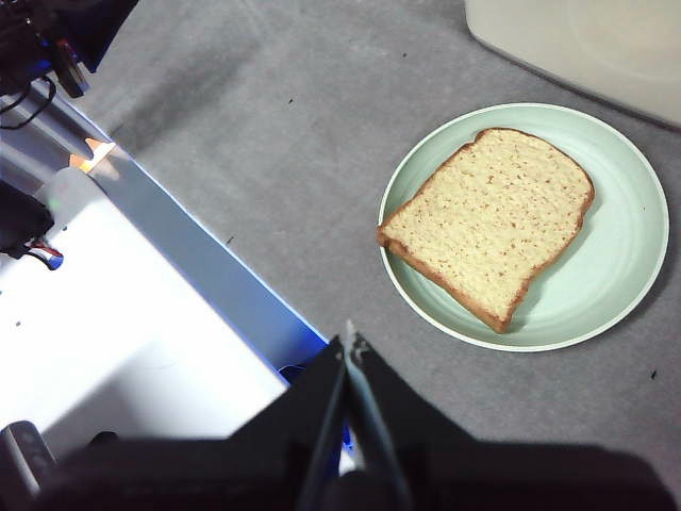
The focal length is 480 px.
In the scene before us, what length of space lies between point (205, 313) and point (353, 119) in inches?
8.77

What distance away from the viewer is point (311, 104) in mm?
474

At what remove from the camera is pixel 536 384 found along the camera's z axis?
0.327 meters

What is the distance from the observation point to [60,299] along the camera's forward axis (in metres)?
0.465

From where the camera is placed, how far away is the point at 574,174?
35.6cm

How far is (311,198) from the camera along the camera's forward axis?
43.2cm

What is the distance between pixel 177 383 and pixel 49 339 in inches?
5.91

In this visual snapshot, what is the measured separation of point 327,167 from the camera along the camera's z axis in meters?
0.440

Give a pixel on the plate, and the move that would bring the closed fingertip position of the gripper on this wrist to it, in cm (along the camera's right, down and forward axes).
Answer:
(628, 278), offset (18.9, -0.9, 19.3)

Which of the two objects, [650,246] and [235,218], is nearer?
[650,246]

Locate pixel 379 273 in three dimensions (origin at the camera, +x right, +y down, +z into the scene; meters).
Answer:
(0.025, 0.016, 0.389)

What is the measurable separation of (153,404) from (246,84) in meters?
0.328

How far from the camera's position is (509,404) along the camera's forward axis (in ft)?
1.076

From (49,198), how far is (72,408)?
239mm

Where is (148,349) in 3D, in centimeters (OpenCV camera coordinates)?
(-17.4, 8.3, 41.8)

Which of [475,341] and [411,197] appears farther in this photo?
[411,197]

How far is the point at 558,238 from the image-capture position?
337 millimetres

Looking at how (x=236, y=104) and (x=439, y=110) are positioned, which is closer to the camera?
(x=439, y=110)
